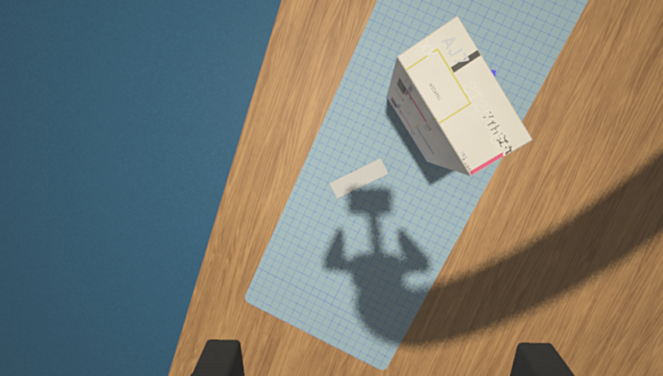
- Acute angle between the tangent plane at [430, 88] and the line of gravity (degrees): 90
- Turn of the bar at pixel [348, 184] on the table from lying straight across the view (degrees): 27
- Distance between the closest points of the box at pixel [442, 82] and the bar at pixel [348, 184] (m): 0.05
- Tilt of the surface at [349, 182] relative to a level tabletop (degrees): 0
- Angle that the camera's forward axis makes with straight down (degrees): 10
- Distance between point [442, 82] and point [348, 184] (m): 0.27
